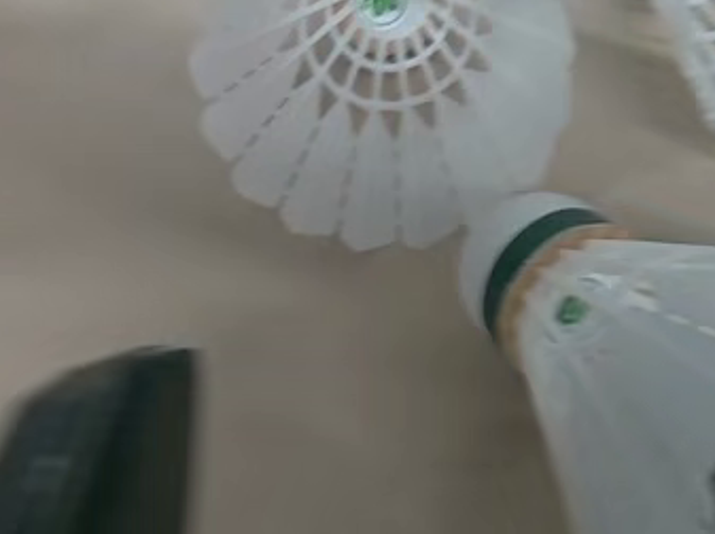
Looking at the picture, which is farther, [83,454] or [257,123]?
[257,123]

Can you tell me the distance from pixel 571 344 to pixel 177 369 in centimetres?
5.4

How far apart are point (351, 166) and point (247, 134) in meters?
0.020

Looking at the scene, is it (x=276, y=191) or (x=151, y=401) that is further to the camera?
(x=276, y=191)

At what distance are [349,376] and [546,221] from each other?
40 mm

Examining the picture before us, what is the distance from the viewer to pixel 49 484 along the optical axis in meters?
0.065

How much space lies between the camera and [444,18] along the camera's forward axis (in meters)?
0.154

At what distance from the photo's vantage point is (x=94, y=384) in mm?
79

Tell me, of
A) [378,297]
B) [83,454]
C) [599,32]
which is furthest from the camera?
[599,32]

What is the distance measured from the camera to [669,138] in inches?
6.27

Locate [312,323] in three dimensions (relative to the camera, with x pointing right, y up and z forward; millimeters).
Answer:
(-8, -10, 145)

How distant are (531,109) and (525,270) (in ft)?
0.132

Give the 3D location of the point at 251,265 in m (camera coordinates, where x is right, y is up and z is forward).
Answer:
(-0.020, 0.000, 0.158)

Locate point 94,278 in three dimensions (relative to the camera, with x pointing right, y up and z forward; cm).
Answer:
(-5.2, -0.2, 16.3)

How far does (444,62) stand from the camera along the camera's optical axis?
0.506 ft

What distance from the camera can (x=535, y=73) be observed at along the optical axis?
0.153m

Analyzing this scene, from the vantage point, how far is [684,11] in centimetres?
15.8

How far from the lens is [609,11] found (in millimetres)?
187

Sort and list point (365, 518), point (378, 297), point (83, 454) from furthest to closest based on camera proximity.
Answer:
point (378, 297), point (365, 518), point (83, 454)

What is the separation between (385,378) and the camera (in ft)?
0.437

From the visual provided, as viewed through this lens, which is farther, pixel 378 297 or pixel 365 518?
pixel 378 297

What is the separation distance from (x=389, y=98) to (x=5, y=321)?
0.280 ft
